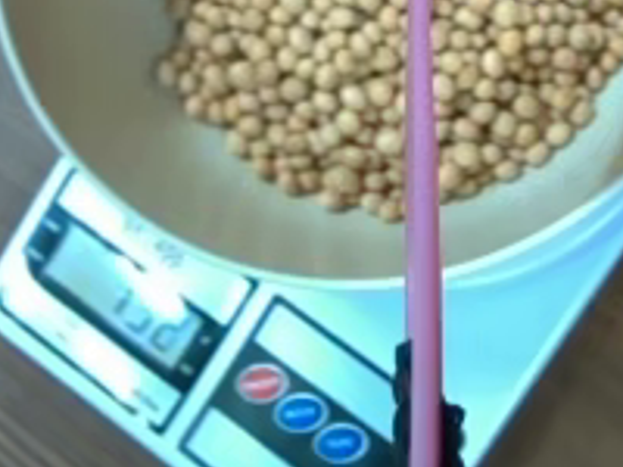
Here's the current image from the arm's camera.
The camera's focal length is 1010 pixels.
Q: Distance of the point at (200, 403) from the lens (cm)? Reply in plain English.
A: The camera sees the point at (200, 403) at a depth of 30.2 cm.
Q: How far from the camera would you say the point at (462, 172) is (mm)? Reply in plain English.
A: The camera sees the point at (462, 172) at a depth of 252 mm.
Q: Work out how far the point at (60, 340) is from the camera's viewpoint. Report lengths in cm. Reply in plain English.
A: Along the camera's viewing axis, the point at (60, 340) is 31.4 cm out.
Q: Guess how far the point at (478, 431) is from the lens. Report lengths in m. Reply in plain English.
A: The point at (478, 431) is at a depth of 0.277 m.
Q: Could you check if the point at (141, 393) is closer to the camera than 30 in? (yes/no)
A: yes
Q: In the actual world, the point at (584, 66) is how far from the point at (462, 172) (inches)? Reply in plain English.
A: The point at (584, 66) and the point at (462, 172) sit about 1.6 in from each other.
